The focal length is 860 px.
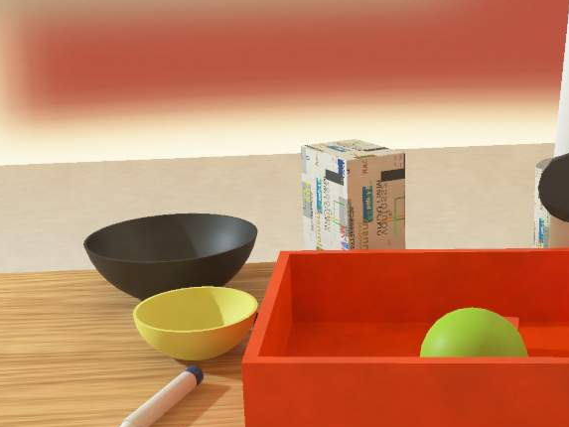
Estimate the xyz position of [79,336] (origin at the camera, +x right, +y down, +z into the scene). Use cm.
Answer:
(-20.3, 12.2, 85.3)

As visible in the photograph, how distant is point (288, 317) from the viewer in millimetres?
819

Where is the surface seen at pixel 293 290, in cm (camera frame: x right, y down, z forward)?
(0.9, 7.6, 84.7)

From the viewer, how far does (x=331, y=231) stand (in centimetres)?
88.8

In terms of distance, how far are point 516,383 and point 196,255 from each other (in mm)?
524

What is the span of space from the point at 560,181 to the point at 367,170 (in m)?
0.19

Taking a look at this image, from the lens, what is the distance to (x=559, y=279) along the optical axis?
81.7 centimetres

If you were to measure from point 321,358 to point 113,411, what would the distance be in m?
0.20

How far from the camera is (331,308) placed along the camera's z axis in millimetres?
848

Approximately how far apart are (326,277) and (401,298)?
0.251 feet

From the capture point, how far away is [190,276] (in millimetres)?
881

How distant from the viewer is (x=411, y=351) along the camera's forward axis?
778 millimetres

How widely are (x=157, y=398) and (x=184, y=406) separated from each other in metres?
0.03

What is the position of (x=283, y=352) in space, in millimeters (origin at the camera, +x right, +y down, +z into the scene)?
(-1, 125, 772)

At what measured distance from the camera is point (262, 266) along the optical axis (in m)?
1.04

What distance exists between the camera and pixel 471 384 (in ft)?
1.92

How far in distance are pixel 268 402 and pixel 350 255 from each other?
0.26 m

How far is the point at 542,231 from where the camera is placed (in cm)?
97.5
